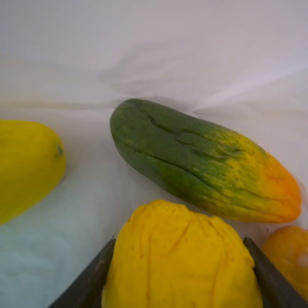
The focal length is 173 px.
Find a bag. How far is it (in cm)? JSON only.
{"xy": [198, 54], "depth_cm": 17.3}
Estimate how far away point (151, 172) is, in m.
0.101
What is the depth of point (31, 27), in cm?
14.1
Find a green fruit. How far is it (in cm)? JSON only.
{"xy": [184, 157], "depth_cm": 9.7}
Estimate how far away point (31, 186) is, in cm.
8.9
